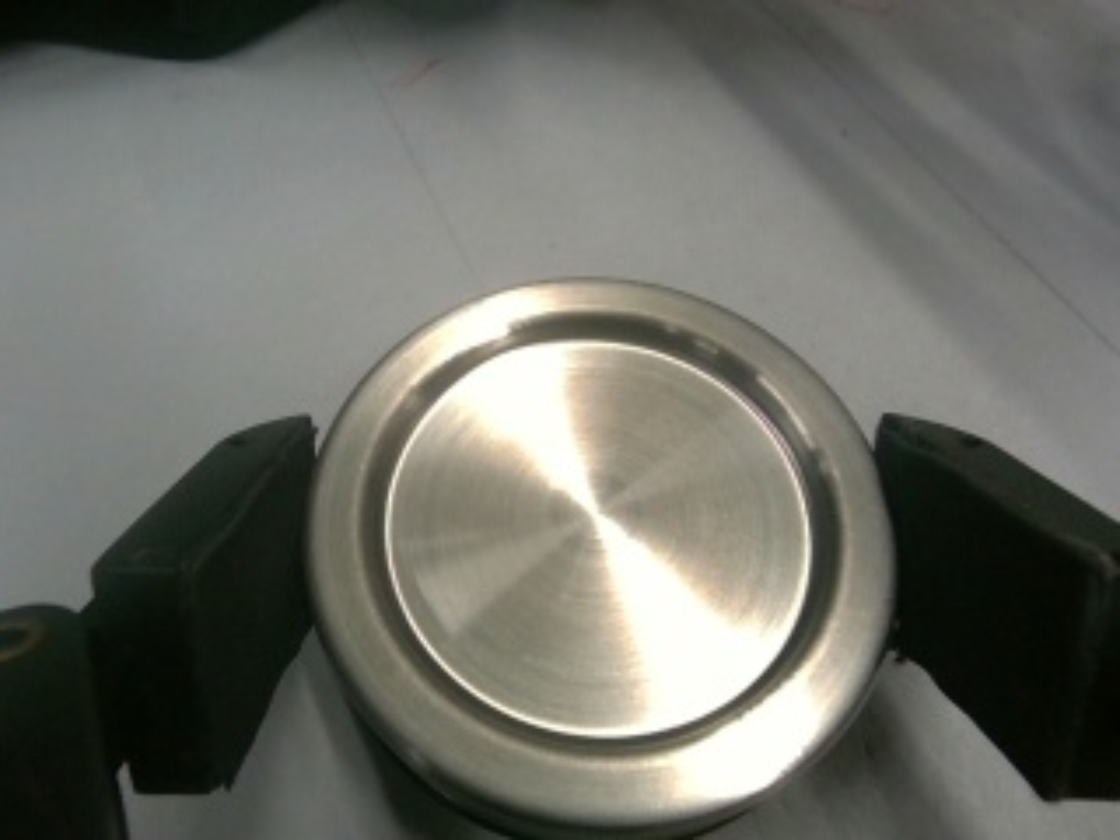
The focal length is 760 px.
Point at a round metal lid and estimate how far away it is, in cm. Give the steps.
Location: (600, 537)
Endpoints: (309, 556), (890, 556)
Size in the image = 890 - 309 = 581 px
Real size ≈ 5.9 cm
Depth = focal length × real size / size in the image = 760 × 5.9 / 581 = 7.7 cm
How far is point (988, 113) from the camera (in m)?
0.158
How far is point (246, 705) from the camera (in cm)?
7.2
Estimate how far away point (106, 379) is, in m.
0.126
